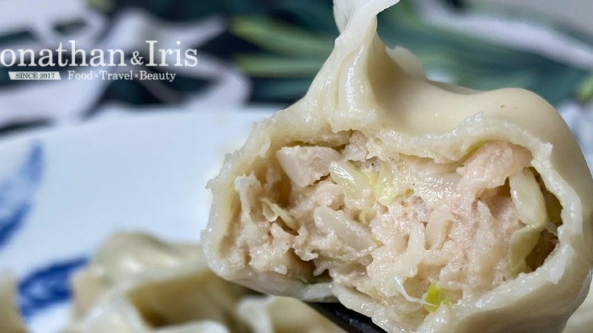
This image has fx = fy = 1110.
Prompt: What's the camera's distance to the dumpling wrapper located at (412, 202)? Tell me briefly.
Response: The distance between the lens and the dumpling wrapper located at (412, 202) is 11.7 cm.

